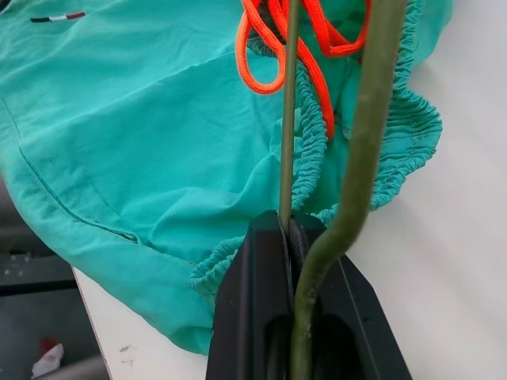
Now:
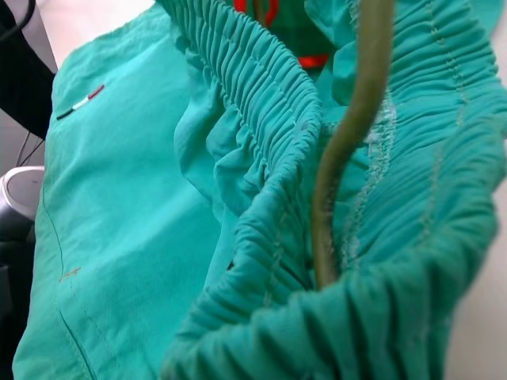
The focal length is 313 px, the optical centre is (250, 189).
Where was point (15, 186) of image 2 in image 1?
out of view
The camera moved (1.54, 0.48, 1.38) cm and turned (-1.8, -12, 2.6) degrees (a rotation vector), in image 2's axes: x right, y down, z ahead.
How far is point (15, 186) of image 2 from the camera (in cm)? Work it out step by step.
Same point in image 1: out of view, so can't triangulate
Estimated depth ≈ 34.5 cm
